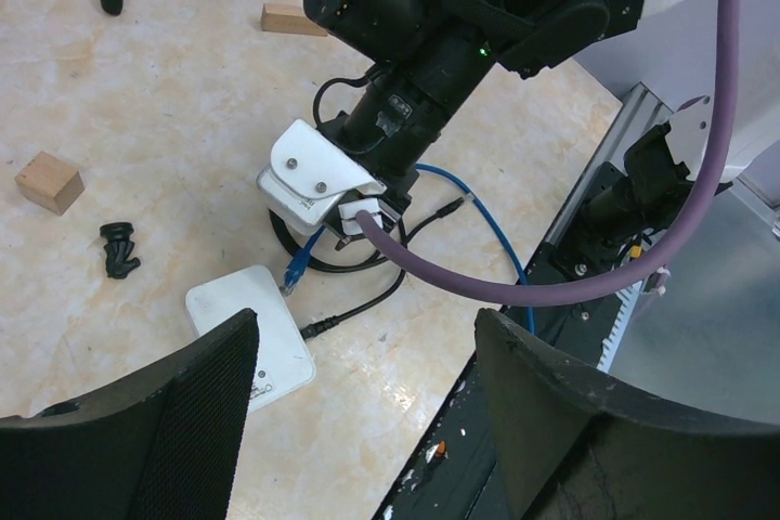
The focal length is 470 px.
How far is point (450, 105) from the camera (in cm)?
29.1
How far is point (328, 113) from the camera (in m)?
0.493
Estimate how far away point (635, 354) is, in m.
0.511
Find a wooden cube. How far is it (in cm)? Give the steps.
Location: (48, 179)
Edges: (38, 203), (60, 161)
Span in pixels = sqrt((60 - 38)^2 + (203 - 161)^2) = 47 px
True span: about 3.6 cm
Distance = focal length * true span / span in pixels = 470 * 3.6 / 47 = 36.0 cm
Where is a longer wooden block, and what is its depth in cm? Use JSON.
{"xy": [277, 21], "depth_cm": 49.7}
